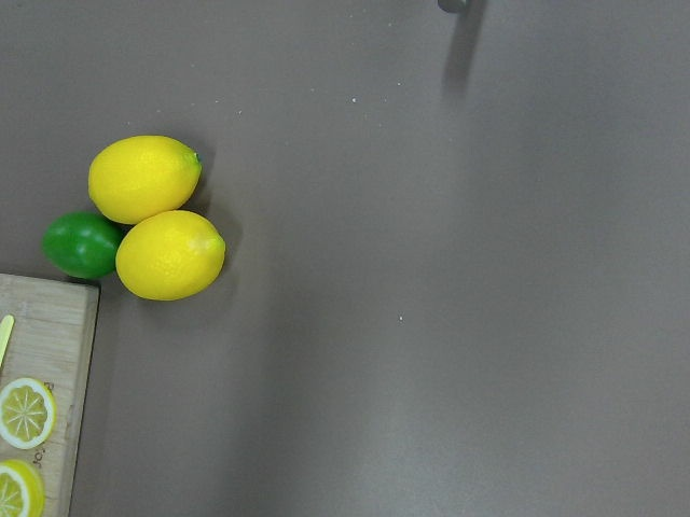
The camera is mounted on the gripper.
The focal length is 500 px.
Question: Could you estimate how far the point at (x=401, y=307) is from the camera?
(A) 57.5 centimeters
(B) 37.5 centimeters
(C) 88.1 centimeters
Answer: (B)

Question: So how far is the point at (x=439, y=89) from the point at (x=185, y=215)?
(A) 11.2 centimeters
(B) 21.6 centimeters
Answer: (B)

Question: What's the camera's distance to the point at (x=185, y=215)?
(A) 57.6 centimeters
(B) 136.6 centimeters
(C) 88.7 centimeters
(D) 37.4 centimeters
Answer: (D)

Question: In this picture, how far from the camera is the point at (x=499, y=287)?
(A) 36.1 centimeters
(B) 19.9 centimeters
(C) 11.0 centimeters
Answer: (A)

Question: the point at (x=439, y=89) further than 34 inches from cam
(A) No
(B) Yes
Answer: (A)

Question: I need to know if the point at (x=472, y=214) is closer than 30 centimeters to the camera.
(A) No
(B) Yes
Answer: (A)

